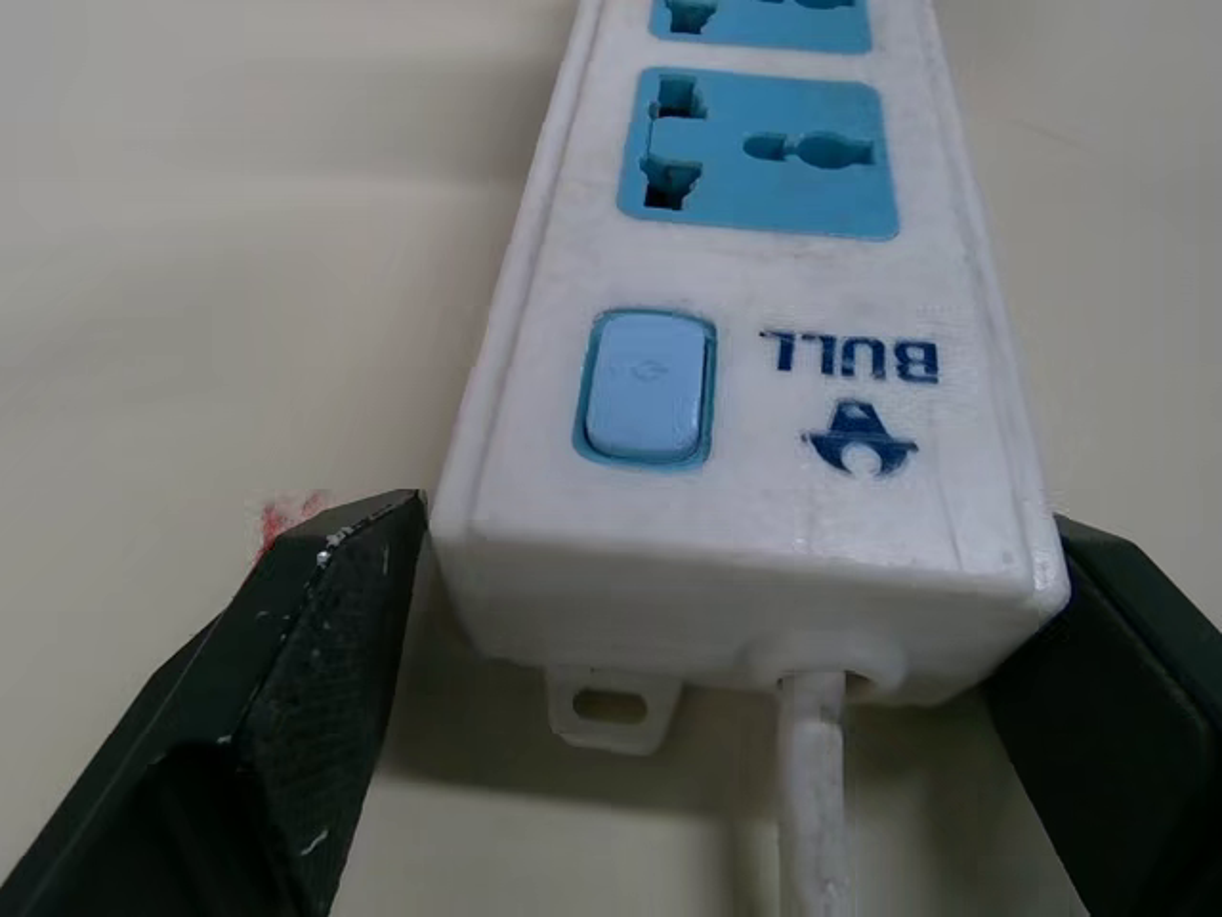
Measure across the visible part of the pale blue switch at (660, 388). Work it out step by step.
Real size ≈ 1.2 cm
Edges: (585, 384), (709, 391)
Size in the image = √((709 - 585)² + (391 - 384)²) = 124 px
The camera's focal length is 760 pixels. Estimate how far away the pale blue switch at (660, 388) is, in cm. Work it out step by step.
Distance from the camera = focal length · real size / size in the image = 760 · 1.2 / 124 = 7.4 cm
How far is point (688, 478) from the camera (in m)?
0.072
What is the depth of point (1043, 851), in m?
0.084
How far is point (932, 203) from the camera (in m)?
0.093
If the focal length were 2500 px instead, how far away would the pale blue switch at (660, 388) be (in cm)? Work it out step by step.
Distance from the camera = focal length · real size / size in the image = 2500 · 1.2 / 124 = 24.2 cm
